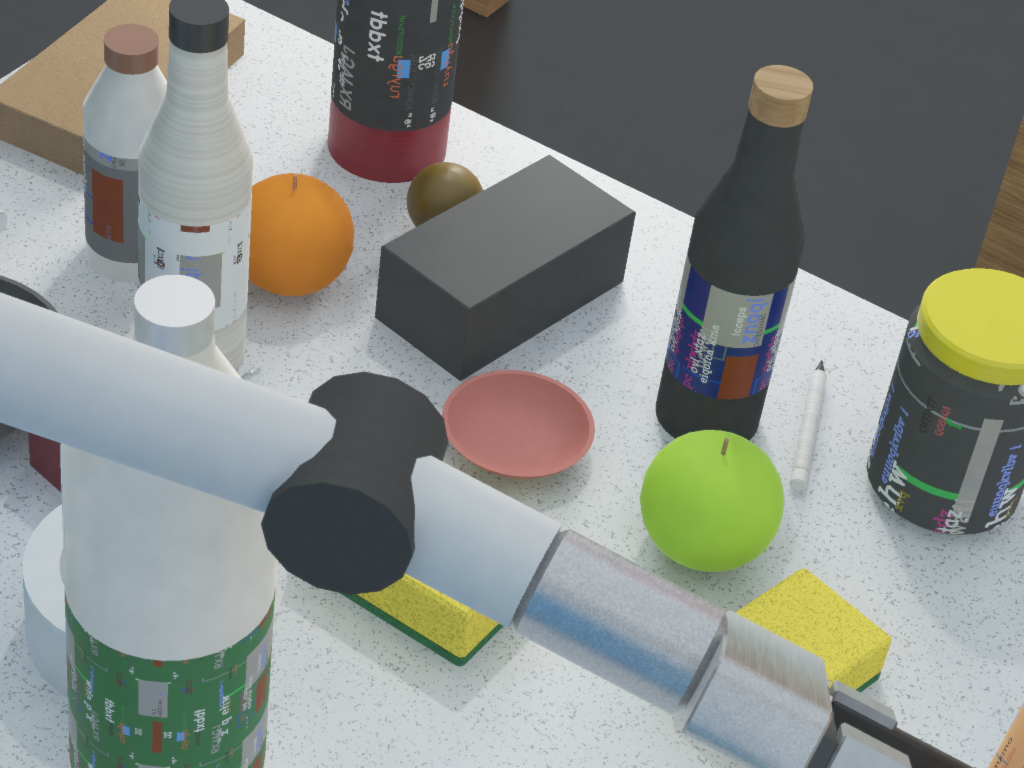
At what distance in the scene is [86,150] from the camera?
1.292 meters

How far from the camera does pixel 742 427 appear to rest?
1.283 metres

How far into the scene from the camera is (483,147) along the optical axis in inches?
58.04

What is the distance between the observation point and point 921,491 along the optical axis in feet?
4.068

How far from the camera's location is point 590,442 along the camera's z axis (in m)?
1.258

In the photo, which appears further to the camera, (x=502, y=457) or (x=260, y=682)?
(x=502, y=457)

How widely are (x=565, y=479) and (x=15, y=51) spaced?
186.3 centimetres

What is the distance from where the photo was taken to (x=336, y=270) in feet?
4.343

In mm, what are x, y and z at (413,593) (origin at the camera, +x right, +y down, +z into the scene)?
(-49, 104, 1141)

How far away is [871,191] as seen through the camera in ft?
9.566

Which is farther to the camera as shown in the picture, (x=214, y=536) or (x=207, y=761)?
(x=207, y=761)

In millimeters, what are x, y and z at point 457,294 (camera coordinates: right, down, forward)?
(-30, -50, 1279)

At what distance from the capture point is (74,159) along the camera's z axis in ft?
4.602

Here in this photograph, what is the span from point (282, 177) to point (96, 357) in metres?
0.579

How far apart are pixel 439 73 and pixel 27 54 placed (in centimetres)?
165.9

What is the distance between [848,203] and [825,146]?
0.388ft

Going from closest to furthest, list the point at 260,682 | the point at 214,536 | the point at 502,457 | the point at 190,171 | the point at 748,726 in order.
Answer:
1. the point at 748,726
2. the point at 214,536
3. the point at 260,682
4. the point at 190,171
5. the point at 502,457
